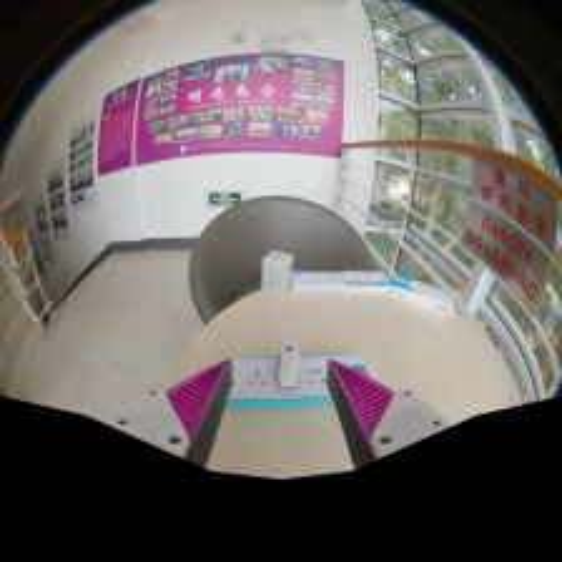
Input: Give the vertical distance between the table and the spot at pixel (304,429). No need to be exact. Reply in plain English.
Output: Relative to the table, the height of the spot at pixel (304,429) is 0.00 m.
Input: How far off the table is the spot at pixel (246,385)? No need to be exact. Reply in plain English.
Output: Relative to the table, the height of the spot at pixel (246,385) is 0.03 m.
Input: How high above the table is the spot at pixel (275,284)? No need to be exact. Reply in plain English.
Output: Measured up from the table, the spot at pixel (275,284) is at 0.03 m.
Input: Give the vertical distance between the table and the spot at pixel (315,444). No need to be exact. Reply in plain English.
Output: Measured up from the table, the spot at pixel (315,444) is at 0.00 m.
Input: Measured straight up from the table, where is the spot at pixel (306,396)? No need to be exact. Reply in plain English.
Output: Relative to the table, the height of the spot at pixel (306,396) is 0.03 m.
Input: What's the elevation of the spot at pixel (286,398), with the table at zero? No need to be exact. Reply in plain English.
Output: Relative to the table, the height of the spot at pixel (286,398) is 0.03 m.
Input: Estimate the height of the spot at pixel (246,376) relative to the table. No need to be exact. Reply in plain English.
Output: The spot at pixel (246,376) is 0.03 m above the table.
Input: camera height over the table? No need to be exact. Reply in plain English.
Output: The lens's height over the table is 0.24 m.
